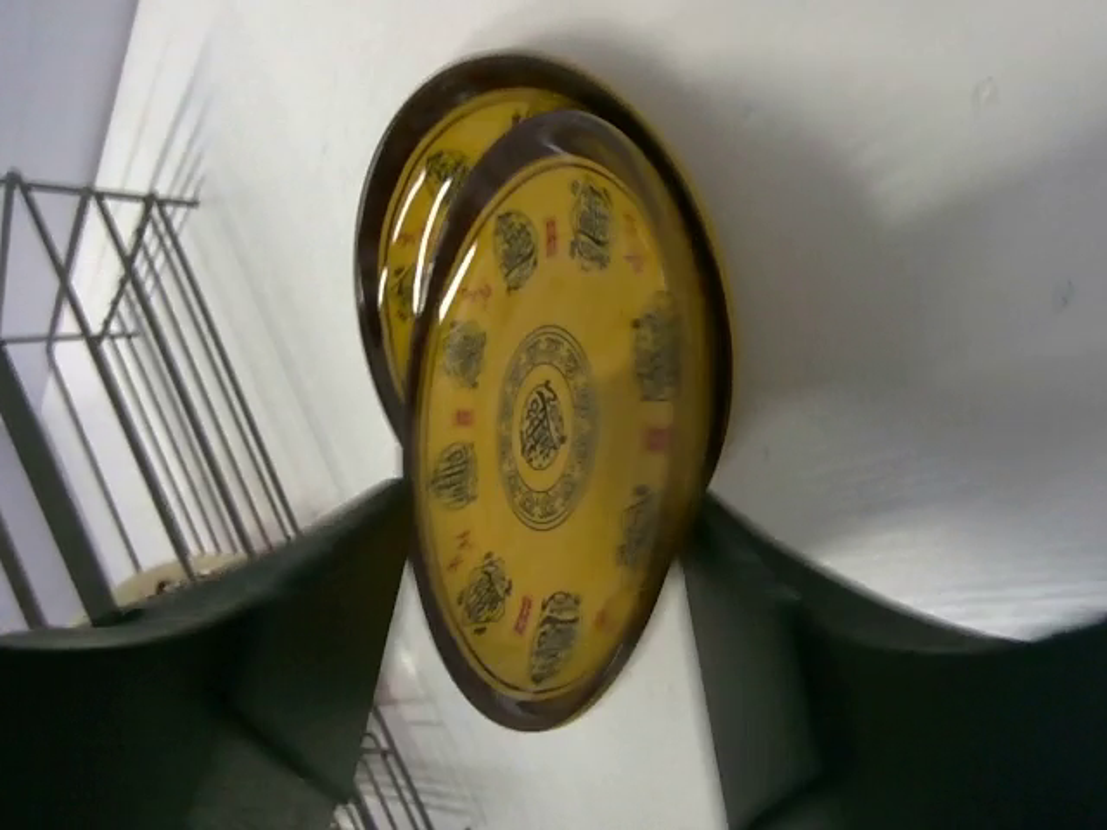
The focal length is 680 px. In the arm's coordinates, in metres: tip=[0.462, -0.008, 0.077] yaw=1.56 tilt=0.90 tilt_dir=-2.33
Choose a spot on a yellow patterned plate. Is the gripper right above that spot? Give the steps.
Yellow patterned plate: at (554, 415)
Going straight down, the gripper lands at: (543, 496)
Error right in the picture ≈ -0.002 m
Error up in the picture ≈ 0.017 m
Picture right, in the arm's axes = (cos(yaw), sin(yaw)) = (cos(1.56), sin(1.56)) = (0.011, 1.000)
Picture up, in the arm's axes = (-sin(yaw), cos(yaw)) = (-1.000, 0.011)
Move = error right × picture right + error up × picture up = -0.002 × (0.011, 1.000) + 0.017 × (-1.000, 0.011) = (-0.017, -0.002) m
Goal = tip + move = (0.462, -0.008) + (-0.017, -0.002) = (0.445, -0.010) m
Distance to move = √((-0.017)² + (-0.002)²) = 0.017 m
Lined up (within 0.02 m)? 0.017 < 0.02, so yes
